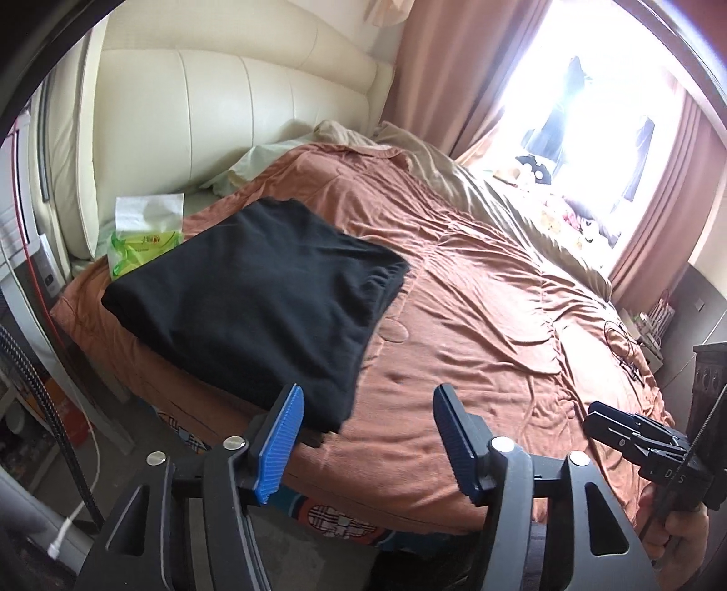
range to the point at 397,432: 0.297 metres
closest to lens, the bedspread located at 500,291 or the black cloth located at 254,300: The black cloth
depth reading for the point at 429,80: 1.127 metres
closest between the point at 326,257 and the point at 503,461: The point at 503,461
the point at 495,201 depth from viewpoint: 1.110 metres
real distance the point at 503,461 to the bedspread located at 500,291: 0.740 metres
